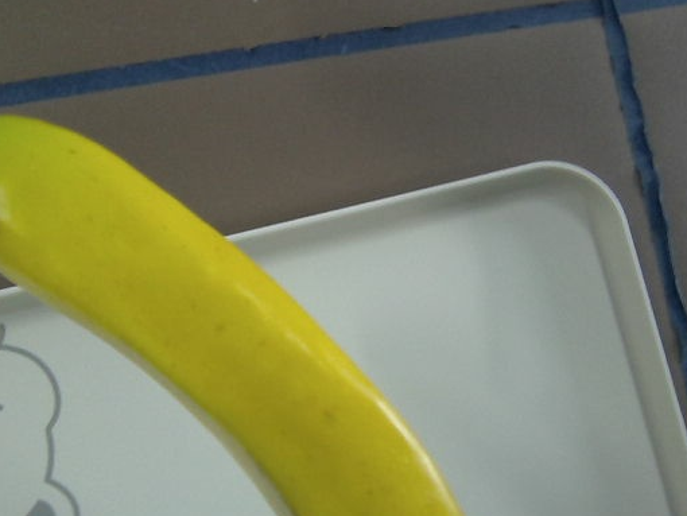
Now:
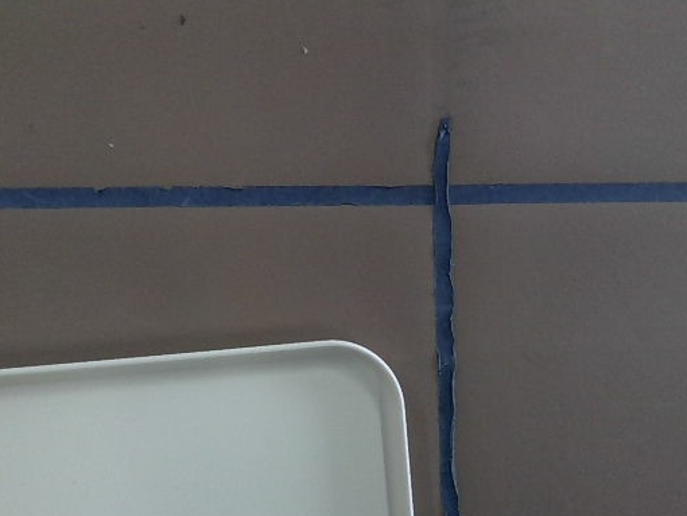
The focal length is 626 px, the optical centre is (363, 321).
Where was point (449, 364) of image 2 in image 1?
[652, 179]
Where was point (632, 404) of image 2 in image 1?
out of view
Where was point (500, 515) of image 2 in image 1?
out of view
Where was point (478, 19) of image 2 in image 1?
out of view
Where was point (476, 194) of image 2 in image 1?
out of view
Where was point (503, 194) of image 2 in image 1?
out of view
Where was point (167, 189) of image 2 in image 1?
[324, 38]
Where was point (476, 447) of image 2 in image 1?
out of view
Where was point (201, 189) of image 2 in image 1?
[359, 32]
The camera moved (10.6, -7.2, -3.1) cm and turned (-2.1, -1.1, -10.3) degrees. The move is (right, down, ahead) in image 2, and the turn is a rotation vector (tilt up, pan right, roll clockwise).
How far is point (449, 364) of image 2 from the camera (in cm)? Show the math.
Same point in image 1: (652, 179)
Lens distortion: small
Corrected for the turn = (652, 179) rotated by (2.1, 1.1, 10.3) degrees = (692, 210)
Disparity in x = 692 - 449 = 243 px
Pixels from centre = 692 - 363 = 329 px
Depth = (focal length * move right - pixels from centre * move ahead) / disparity = (626 * 10.6 - 329 * (-3.1)) / 243 = (6635.6 - (-1019.9)) / 243 = 7655.5 / 243 = 31.5 cm
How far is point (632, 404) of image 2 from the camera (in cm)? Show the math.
Same point in image 1: out of view, so can't triangulate
Depth by eye: about 32.4 cm
